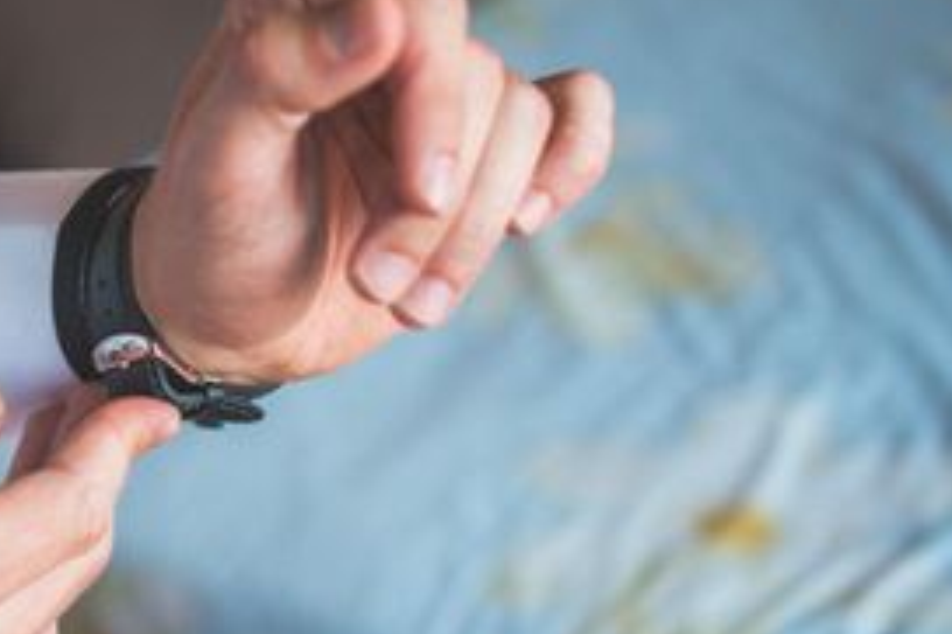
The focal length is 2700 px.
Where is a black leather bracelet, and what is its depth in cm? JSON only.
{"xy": [120, 317], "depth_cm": 87.0}
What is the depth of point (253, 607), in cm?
136.5
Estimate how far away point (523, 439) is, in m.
1.41
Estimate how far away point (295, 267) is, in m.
0.84
